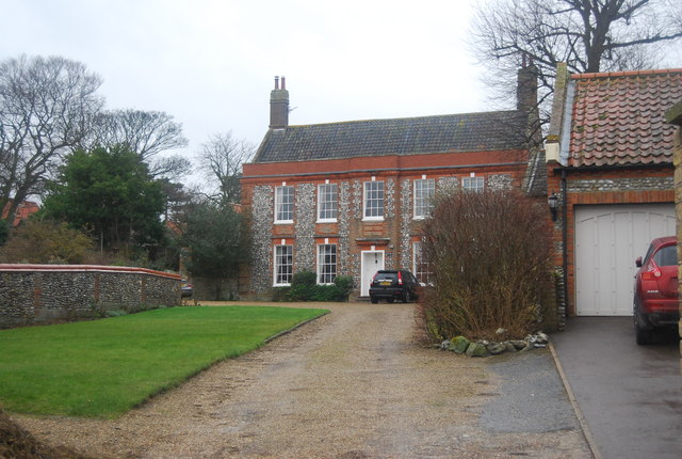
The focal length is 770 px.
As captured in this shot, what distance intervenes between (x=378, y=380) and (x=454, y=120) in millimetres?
28414

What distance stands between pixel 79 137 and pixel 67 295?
79.0 feet

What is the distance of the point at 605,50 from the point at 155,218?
25472 millimetres

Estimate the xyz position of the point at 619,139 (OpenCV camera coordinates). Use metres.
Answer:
(6.18, -2.00, 17.06)

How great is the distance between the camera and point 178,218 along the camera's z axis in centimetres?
4388

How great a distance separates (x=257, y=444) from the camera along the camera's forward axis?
8.06 metres

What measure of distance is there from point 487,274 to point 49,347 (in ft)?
28.3

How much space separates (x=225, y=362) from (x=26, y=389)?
12.8 feet

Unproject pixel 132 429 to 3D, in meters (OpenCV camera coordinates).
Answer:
(-2.38, 2.28, 8.78)

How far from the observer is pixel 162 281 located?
91.6ft

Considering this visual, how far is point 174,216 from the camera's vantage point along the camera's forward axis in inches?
1844

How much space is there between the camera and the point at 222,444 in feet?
26.5

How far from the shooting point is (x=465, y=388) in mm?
10805

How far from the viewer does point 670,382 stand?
10039mm

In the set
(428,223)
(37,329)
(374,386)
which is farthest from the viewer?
(37,329)

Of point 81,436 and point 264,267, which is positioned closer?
point 81,436

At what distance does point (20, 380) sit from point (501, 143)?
26.3 m

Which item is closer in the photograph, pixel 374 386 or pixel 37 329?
pixel 374 386

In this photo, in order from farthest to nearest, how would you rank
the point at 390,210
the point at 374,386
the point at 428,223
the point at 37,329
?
1. the point at 390,210
2. the point at 37,329
3. the point at 428,223
4. the point at 374,386

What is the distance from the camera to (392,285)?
102 ft

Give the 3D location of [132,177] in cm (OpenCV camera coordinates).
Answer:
(-1120, -278, 4134)

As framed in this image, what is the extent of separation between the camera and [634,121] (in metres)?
17.6

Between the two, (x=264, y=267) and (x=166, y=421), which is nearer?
(x=166, y=421)
